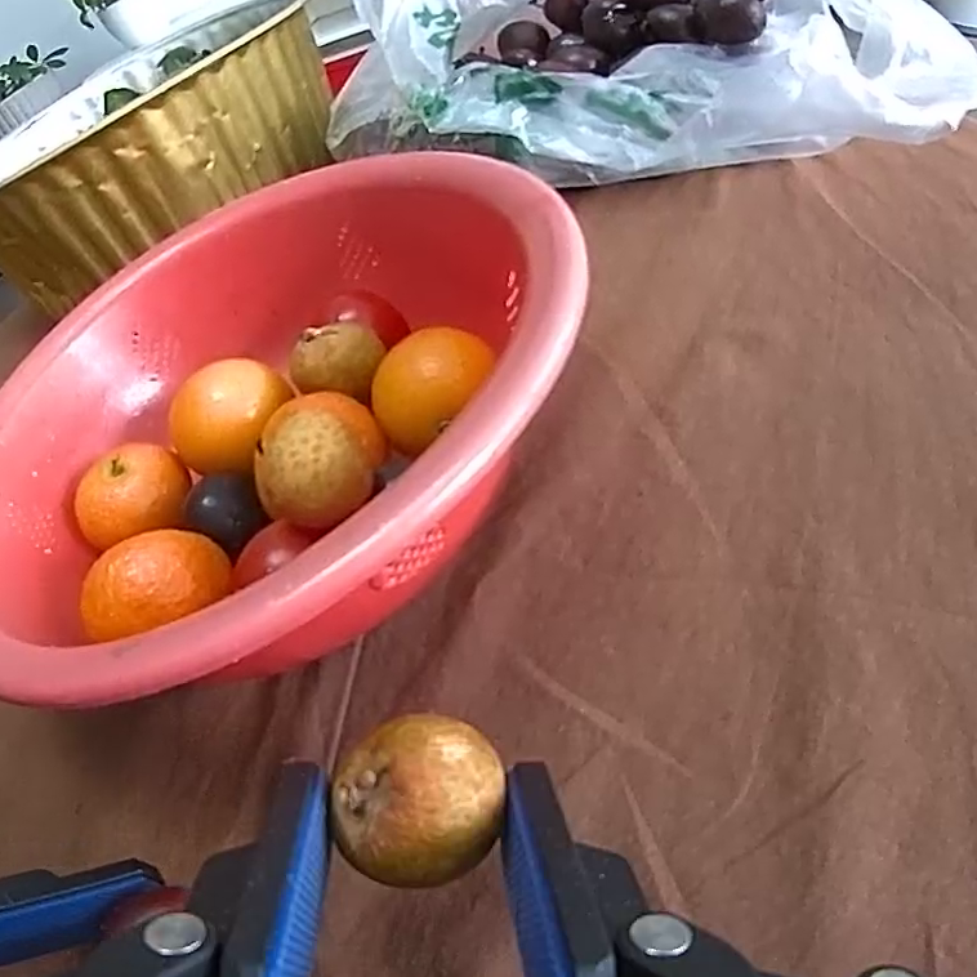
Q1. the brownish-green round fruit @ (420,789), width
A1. About 1.0in.

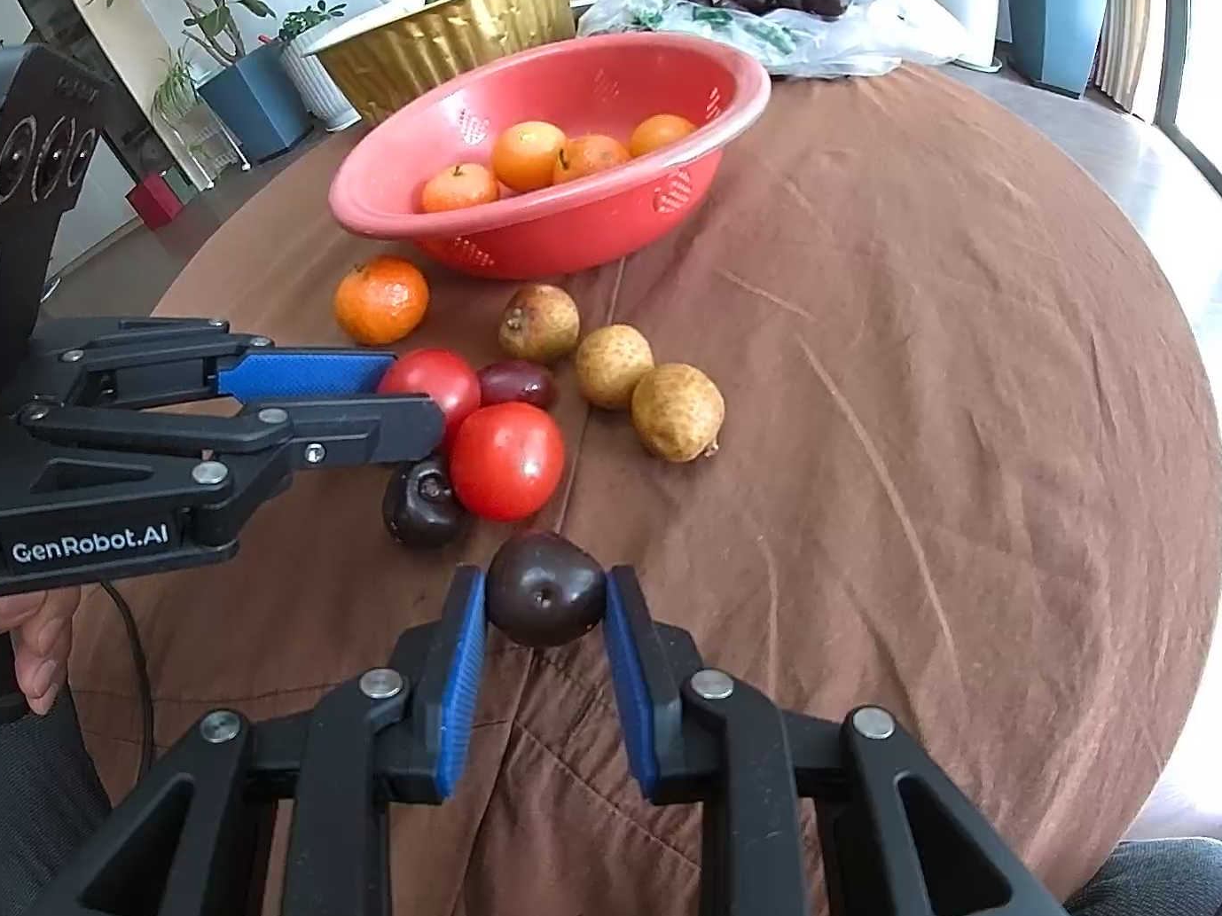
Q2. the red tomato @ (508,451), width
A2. About 1.2in.

